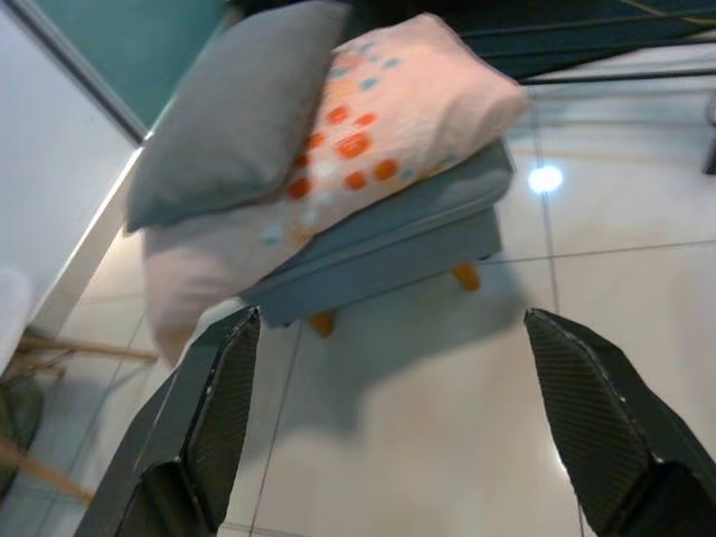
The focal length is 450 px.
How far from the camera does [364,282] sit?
875 mm

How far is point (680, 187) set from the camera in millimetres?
949

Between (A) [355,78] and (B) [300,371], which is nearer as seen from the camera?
(A) [355,78]

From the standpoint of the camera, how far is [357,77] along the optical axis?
28.10 inches

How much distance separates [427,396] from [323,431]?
234 millimetres

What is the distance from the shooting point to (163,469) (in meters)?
0.066

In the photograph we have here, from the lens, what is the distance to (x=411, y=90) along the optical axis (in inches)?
25.70

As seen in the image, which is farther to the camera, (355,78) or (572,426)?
(355,78)

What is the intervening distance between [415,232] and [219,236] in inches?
12.13

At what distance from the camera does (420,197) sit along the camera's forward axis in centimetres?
70.1

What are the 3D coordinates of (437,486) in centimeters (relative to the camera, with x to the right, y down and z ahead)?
(14.5, 40.3, 81.7)

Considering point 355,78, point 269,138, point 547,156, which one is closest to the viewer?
point 269,138

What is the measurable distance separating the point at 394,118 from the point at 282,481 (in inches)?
29.32

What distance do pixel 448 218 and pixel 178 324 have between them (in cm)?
44.8

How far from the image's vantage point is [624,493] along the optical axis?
7.2 centimetres

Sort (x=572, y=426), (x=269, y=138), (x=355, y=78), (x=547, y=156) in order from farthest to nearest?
1. (x=547, y=156)
2. (x=355, y=78)
3. (x=269, y=138)
4. (x=572, y=426)

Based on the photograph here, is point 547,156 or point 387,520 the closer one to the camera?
point 387,520

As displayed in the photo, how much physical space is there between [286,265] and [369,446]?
0.408 meters

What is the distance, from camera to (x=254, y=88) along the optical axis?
0.613 m

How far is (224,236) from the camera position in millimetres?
665

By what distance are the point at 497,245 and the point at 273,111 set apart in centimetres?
48.3

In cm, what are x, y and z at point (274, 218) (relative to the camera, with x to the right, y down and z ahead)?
(-12.0, -6.4, 65.8)

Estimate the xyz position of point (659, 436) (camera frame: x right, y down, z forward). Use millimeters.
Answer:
(47, 27, 70)
